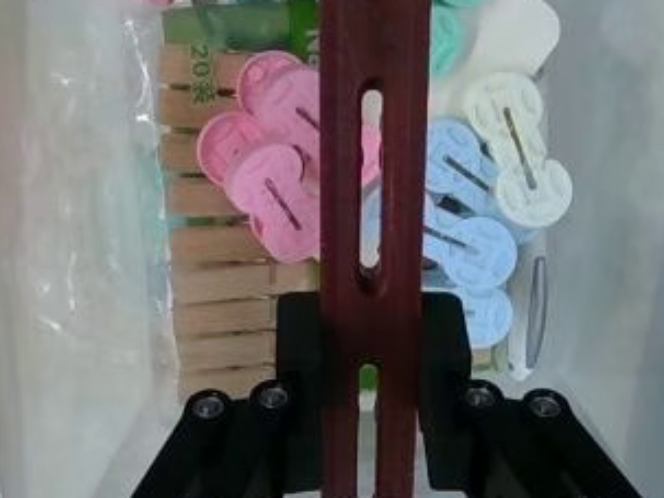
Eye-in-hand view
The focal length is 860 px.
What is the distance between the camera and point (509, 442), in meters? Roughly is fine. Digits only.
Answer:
0.15
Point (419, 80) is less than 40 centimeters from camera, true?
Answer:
Yes.
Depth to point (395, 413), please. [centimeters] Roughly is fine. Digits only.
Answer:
17
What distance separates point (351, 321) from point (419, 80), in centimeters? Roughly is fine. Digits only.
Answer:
5
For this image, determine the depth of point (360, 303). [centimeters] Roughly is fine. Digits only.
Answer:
16
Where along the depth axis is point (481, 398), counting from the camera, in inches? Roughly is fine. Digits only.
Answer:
6
